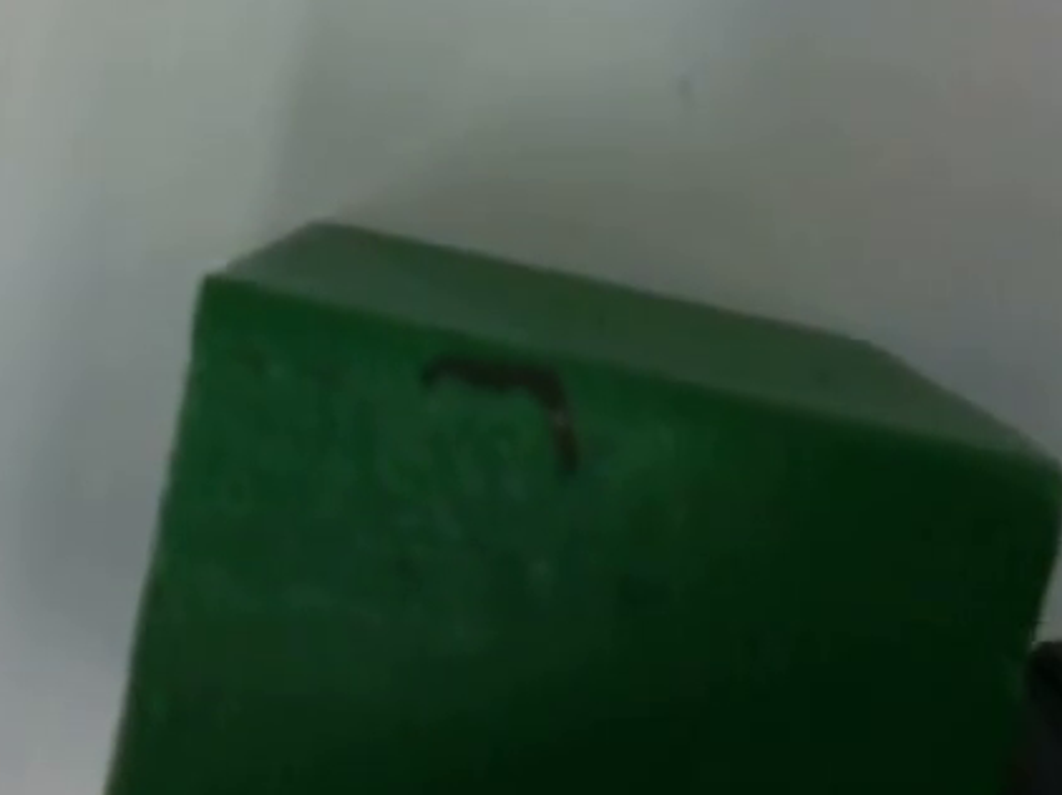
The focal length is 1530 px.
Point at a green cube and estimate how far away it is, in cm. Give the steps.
Pixel: (580, 627)
Edges: (155, 553), (1017, 711)
Size in pixels = sqrt((1017 - 155)**2 + (711 - 553)**2) = 876 px
Actual size ~ 5.2 cm
Distance = focal length * actual size / size in pixels = 1530 * 5.2 / 876 = 9.1 cm
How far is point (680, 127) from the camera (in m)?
0.135
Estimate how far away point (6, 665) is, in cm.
14.6
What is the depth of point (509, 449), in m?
0.091
